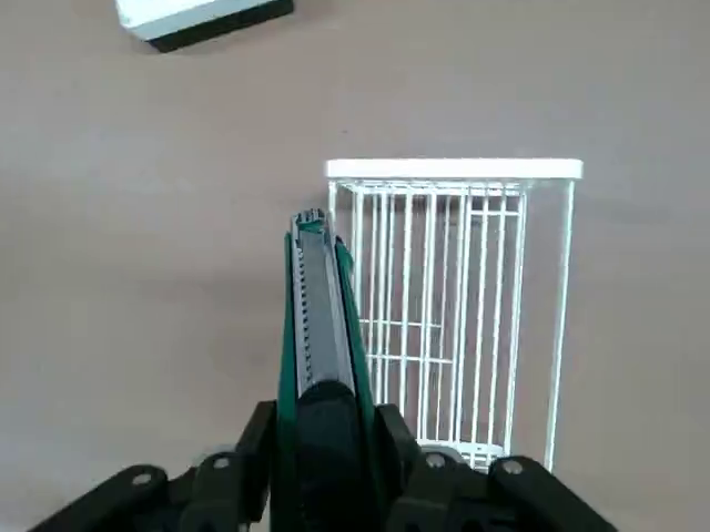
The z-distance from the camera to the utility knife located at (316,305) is 15.4 centimeters.
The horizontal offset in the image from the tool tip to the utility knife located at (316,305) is 0.6 centimeters to the left.
